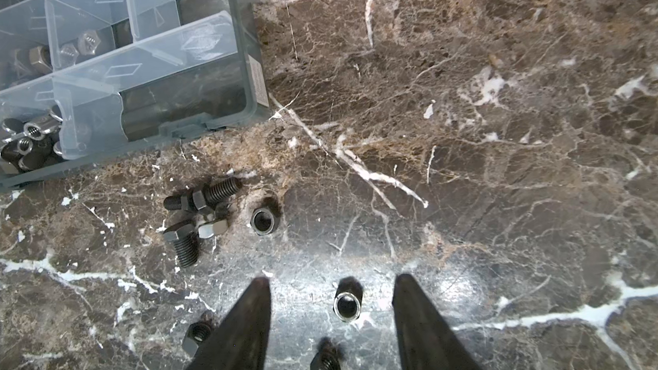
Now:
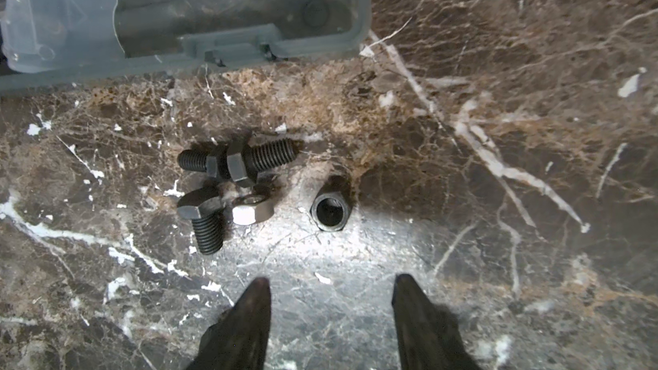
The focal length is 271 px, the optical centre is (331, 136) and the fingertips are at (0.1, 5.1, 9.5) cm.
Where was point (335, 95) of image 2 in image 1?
[261, 145]
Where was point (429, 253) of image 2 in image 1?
[334, 240]
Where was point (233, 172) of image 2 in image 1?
[197, 204]
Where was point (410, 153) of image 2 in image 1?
[312, 174]
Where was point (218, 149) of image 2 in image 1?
[188, 191]
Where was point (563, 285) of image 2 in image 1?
[421, 246]
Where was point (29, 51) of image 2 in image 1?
[72, 147]
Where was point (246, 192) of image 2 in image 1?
[211, 219]
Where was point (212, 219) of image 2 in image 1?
[187, 240]
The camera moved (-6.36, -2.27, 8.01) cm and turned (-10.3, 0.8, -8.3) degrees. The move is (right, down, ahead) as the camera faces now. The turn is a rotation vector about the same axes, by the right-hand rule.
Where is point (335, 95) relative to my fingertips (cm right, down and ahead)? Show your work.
Same point in image 1: (261, 145)
Lens distortion: small
With the camera's turn undone = (261, 145) rotated by (10.3, -0.8, 8.3) degrees = (259, 85)
Shift in x = 259 - 335 = -76 px
Pixels from centre = 259 - 331 = -72 px
Depth = (focal length × move right - pixels from centre × move ahead) / shift = (271 × (-6.36) - (-72) × 8.01) / (-76) = (-1723.56 - (-576.72)) / (-76) = -1146.84 / (-76) = 15.1 cm
Right of the camera ≈ 0.2 cm
Down from the camera ≈ -2.1 cm
Offset = (right, down, depth) - fingertips = (0.2, -2.1, 15.1) - (0.1, 5.1, 9.5) = (0.1, -7.2, 5.6) cm
Between the fingers? no
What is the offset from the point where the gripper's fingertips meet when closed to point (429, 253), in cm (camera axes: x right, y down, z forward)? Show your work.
Same point in image 1: (334, 240)
Lens distortion: small
With the camera's turn undone = (334, 240) rotated by (10.3, -0.8, 8.3) degrees = (319, 186)
Shift in x = 319 - 429 = -110 px
Pixels from centre = 319 - 331 = -12 px
Depth = (focal length × move right - pixels from centre × move ahead) / shift = (271 × (-6.36) - (-12) × 8.01) / (-110) = (-1723.56 - (-96.12)) / (-110) = -1627.44 / (-110) = 14.8 cm
Right of the camera ≈ 5.3 cm
Down from the camera ≈ 5.9 cm
Offset = (right, down, depth) - fingertips = (5.3, 5.9, 14.8) - (0.1, 5.1, 9.5) = (5.2, 0.8, 5.3) cm
Between the fingers? no
